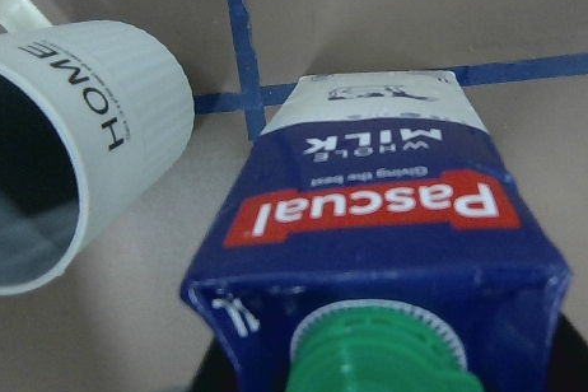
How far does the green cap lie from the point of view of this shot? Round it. 4 in.
